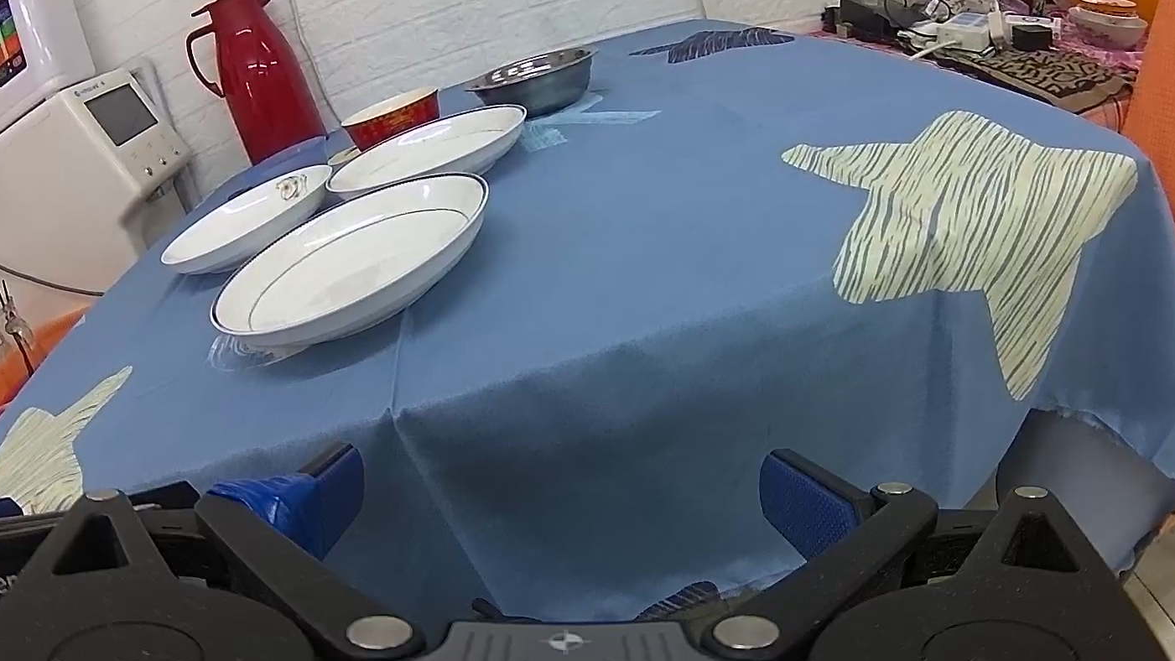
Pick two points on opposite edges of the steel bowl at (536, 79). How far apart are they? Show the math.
True size ≈ 11.0 cm
Edges: (483, 102), (590, 71)
Apparent size = √((590 - 483)² + (102 - 71)²) = 111 px
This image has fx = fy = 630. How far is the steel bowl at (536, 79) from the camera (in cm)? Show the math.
Depth = focal length × true size / apparent size = 630 × 11.0 / 111 = 62.4 cm
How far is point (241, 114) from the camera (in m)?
0.87
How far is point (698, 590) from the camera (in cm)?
29.8
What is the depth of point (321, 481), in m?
0.11
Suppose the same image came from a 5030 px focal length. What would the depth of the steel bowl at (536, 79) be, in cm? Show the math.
Depth = focal length × true size / apparent size = 5030 × 11.0 / 111 = 498.5 cm
